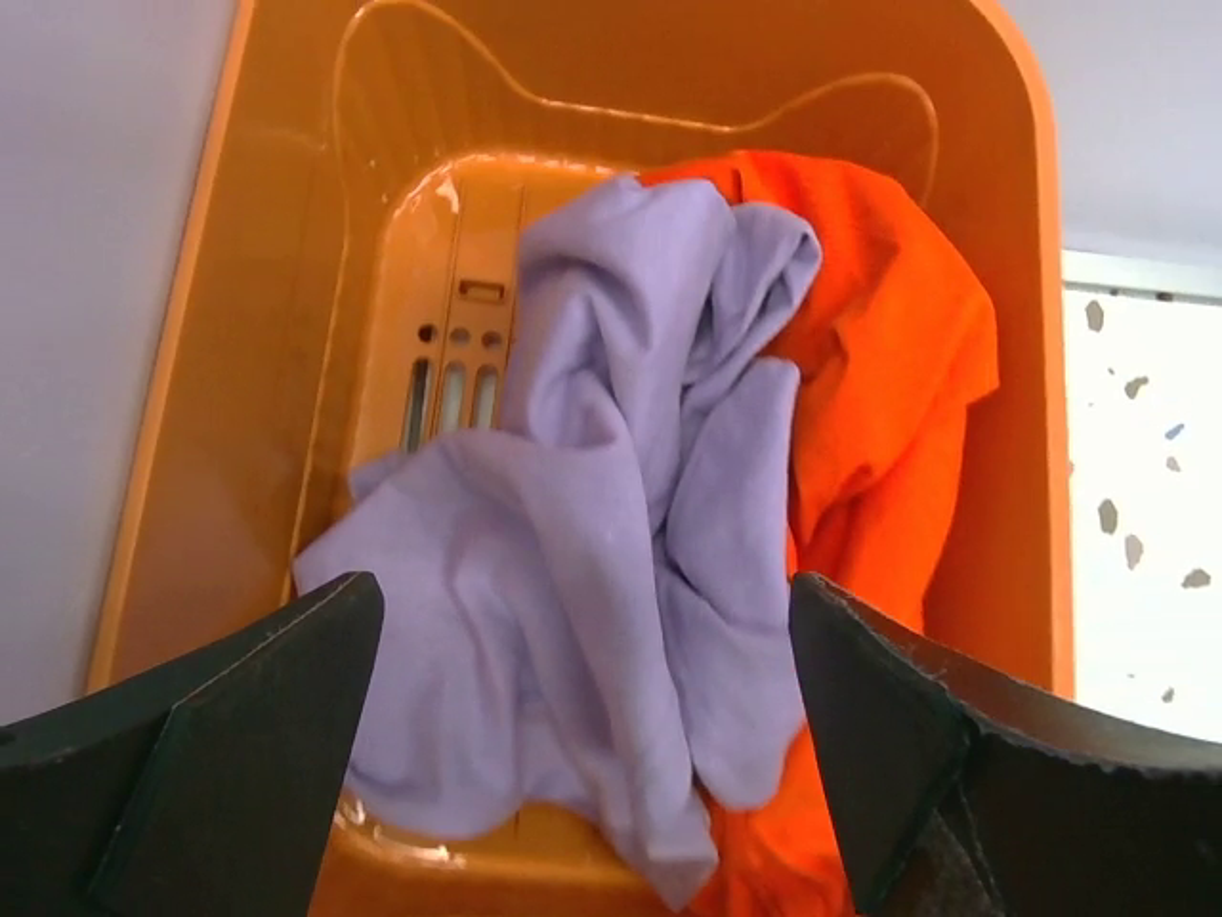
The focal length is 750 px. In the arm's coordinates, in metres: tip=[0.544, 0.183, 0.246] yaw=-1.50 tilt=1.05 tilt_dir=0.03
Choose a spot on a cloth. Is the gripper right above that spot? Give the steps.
Cloth: at (579, 558)
Spot straight below the gripper: (569, 600)
Gap right in the image ≈ 0.002 m
Gap up in the image ≈ 0.013 m
Image right, in the arm's axes = (cos(yaw), sin(yaw)) = (cos(-1.50), sin(-1.50)) = (0.071, -0.997)
Image up, in the arm's axes = (-sin(yaw), cos(yaw)) = (0.997, 0.071)
Move = gap right * image right + gap up * image up = 0.002 * (0.071, -0.997) + 0.013 * (0.997, 0.071) = (0.013, -0.001) m
Goal = tip + move = (0.544, 0.183) + (0.013, -0.001) = (0.557, 0.182) m
Length of the move = sqrt(0.013^2 + (-0.001)^2) = 0.013 m
Lined up (within 0.02 m)? 0.013 < 0.02, so yes
